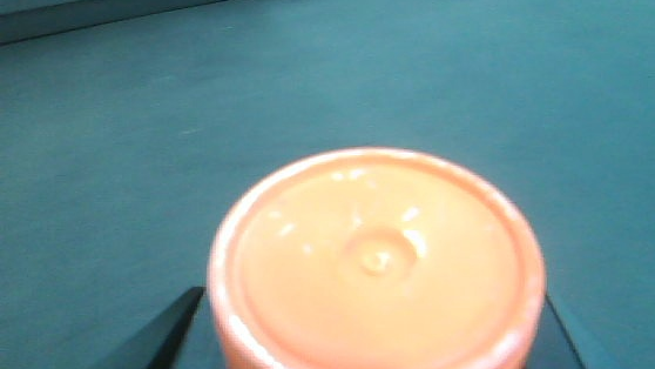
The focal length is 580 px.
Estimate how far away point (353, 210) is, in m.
0.095
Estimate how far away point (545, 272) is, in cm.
47.4
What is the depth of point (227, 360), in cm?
8.6
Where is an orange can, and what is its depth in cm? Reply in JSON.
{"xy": [377, 276], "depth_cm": 8.6}
